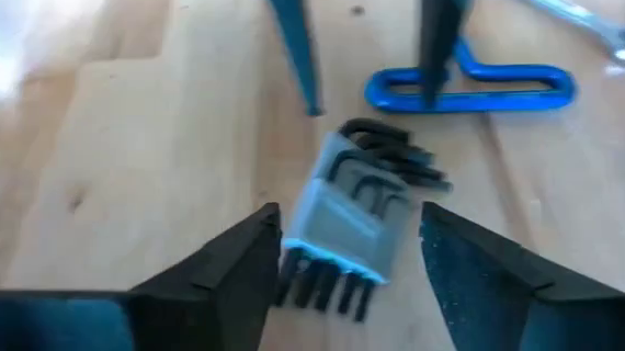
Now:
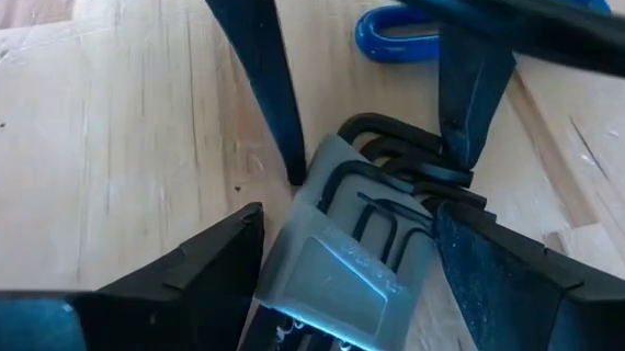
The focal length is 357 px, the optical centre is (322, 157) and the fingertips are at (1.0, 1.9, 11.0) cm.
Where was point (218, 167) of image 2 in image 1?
[251, 175]
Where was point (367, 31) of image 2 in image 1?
[372, 88]
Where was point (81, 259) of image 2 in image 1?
[152, 230]
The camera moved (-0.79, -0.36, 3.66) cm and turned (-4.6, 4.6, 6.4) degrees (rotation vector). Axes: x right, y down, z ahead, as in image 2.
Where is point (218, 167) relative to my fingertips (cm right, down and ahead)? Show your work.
Match in image 1: (251, 175)
Lens distortion: small
Without the rotation = (251, 175) rotated by (4.6, -4.6, -6.4) degrees = (222, 156)
Disparity in y = 156 - 167 = -11 px
Pixels from centre = 156 - 157 = -1 px
Depth = (focal length · move down - pixels from centre · move ahead) / disparity = (357 · (-0.36) - (-1) · 3.66) / (-11) = (-128.52 - (-3.66)) / (-11) = -124.86 / (-11) = 11.4 cm
Right of the camera = (x - centre x) · depth / focal length = (218 - 322) · 11.4 / 357 = -3.3 cm
Down from the camera = (y - centre y) · depth / focal length = (167 - 157) · 11.4 / 357 = 0.3 cm
Offset = (right, down, depth) - fingertips = (-3.3, 0.3, 11.4) - (1.0, 1.9, 11.0) = (-4.3, -1.6, 0.4) cm
Between the fingers? maybe
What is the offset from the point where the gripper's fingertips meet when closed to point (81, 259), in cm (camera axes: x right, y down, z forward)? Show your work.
Match in image 1: (152, 230)
Lens distortion: small
Without the rotation = (152, 230) rotated by (4.6, -4.6, -6.4) degrees = (126, 223)
Disparity in x = 126 - 81 = 45 px
Pixels from centre = 126 - 322 = -196 px
Depth = (focal length · move right - pixels from centre · move ahead) / disparity = (357 · (-0.79) - (-196) · 3.66) / 45 = (-282.03 - (-717.36)) / 45 = 435.33 / 45 = 9.7 cm
Right of the camera = (x - centre x) · depth / focal length = (81 - 322) · 9.7 / 357 = -6.5 cm
Down from the camera = (y - centre y) · depth / focal length = (259 - 157) · 9.7 / 357 = 2.8 cm
Offset = (right, down, depth) - fingertips = (-6.5, 2.8, 9.7) - (1.0, 1.9, 11.0) = (-7.5, 0.9, -1.3) cm
Between the fingers? no
